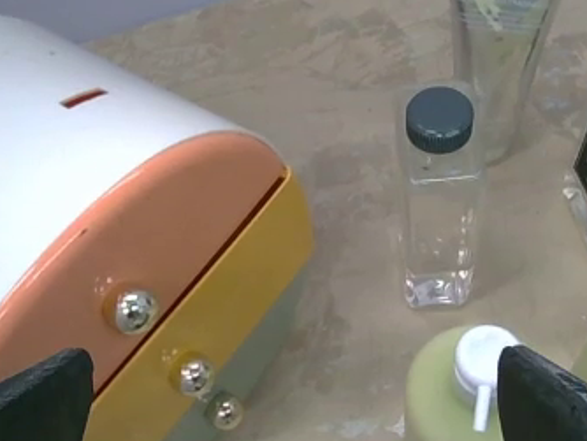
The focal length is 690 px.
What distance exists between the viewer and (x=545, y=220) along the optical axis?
51.5 centimetres

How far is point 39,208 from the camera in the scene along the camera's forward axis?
0.271 meters

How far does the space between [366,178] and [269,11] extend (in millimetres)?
222

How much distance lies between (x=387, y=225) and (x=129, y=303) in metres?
0.288

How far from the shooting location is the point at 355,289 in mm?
510

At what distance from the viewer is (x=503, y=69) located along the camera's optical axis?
463 mm

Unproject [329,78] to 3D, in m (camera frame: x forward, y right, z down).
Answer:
(0.620, 0.033, -0.128)

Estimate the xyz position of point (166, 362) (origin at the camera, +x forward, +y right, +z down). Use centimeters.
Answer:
(33.9, -6.3, 7.1)

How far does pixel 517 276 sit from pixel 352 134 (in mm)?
185

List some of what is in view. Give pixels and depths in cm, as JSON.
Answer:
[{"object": "smaller green bottle", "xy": [461, 410], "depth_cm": 32.6}]

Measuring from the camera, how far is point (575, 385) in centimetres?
11.4

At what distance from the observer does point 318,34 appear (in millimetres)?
650

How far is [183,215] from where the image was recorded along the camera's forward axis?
30.3 centimetres

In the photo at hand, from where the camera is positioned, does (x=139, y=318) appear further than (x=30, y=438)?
Yes

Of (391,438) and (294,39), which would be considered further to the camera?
(294,39)

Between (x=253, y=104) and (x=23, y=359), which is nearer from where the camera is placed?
(x=23, y=359)

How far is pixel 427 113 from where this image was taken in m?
0.358

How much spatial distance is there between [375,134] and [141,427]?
329 millimetres
